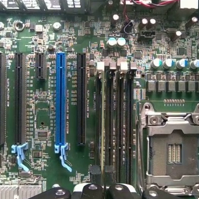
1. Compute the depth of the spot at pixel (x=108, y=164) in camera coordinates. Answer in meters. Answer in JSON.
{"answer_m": 0.199}
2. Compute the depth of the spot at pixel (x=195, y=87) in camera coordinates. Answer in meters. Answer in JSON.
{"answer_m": 0.203}
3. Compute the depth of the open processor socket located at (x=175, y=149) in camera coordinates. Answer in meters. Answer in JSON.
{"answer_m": 0.203}
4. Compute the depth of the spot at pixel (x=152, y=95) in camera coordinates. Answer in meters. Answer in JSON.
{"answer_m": 0.204}
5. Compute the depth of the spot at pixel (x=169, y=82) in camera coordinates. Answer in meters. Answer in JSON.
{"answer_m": 0.200}
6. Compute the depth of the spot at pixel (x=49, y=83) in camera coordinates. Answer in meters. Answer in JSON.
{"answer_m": 0.198}
